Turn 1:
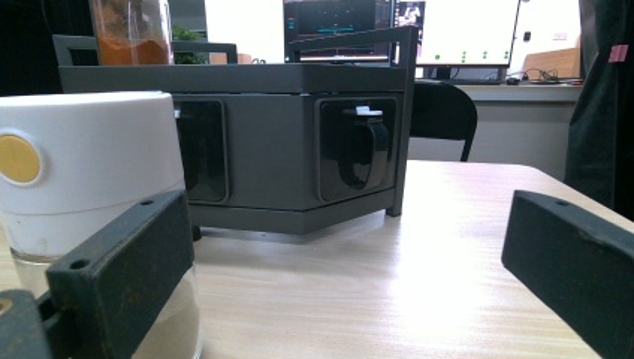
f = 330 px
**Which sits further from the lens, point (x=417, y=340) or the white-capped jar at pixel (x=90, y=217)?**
Point (x=417, y=340) is the farther one.

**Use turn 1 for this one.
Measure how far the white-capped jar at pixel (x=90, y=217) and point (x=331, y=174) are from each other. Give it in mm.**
Just about 145 mm.

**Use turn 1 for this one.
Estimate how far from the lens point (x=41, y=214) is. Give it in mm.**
78 mm.

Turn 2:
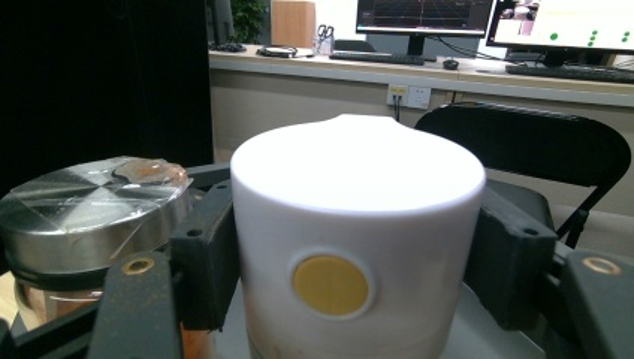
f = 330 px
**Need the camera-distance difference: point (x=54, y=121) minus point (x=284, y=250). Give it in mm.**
1168 mm more distance.

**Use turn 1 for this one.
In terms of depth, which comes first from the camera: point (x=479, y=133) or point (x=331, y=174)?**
Point (x=331, y=174) is nearer the lens.

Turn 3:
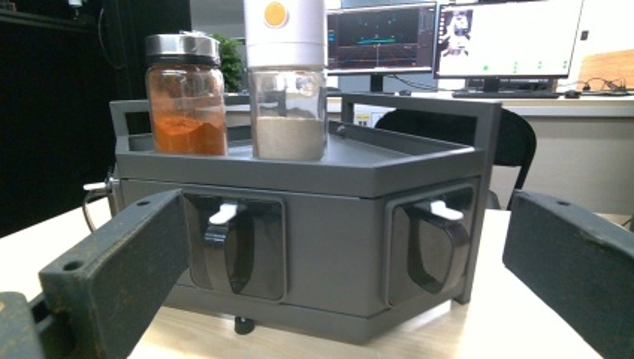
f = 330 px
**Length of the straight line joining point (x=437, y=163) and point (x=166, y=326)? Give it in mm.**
They're about 229 mm apart.

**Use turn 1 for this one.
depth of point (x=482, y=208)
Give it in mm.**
Looks like 304 mm.

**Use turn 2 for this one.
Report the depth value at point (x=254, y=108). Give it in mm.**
It's roughly 1657 mm from the lens.

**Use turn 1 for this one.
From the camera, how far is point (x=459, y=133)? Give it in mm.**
It's about 989 mm away.

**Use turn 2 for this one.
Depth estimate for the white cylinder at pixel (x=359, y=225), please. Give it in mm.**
59 mm or so.

